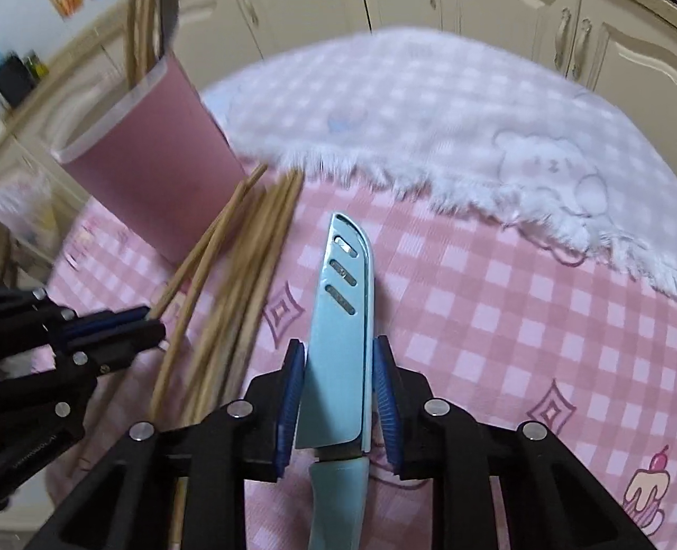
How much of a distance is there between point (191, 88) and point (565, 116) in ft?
0.814

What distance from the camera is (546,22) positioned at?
39.9cm

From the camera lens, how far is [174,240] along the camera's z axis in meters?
0.172

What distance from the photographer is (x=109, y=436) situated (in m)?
0.157

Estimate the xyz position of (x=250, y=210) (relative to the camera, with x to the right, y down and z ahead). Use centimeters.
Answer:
(-5.5, -4.0, 19.8)

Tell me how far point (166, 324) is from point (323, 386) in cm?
12.3

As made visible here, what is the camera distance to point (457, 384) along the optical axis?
0.134 m

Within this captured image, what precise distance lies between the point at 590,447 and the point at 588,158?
0.569 feet

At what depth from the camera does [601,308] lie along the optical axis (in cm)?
12.7

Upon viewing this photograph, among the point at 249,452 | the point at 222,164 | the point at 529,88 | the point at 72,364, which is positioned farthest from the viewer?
the point at 529,88

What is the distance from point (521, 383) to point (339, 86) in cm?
24.7

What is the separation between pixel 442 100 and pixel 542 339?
17.5 centimetres

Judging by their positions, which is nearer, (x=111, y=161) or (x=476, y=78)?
(x=111, y=161)

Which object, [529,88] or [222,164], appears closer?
[222,164]

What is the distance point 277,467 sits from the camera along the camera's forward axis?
66 mm

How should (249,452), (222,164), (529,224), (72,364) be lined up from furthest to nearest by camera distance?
(222,164) → (529,224) → (72,364) → (249,452)

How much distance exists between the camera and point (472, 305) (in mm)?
147

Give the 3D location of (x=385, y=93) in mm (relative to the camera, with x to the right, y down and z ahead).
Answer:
(36, -139, 221)

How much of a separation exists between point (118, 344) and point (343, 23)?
4.110 ft

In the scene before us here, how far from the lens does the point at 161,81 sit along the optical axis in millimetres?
111

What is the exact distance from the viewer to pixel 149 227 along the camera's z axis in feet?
0.521

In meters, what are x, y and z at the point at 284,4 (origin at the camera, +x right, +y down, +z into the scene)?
(-0.176, -0.879, 0.784)

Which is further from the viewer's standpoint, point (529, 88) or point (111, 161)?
point (529, 88)
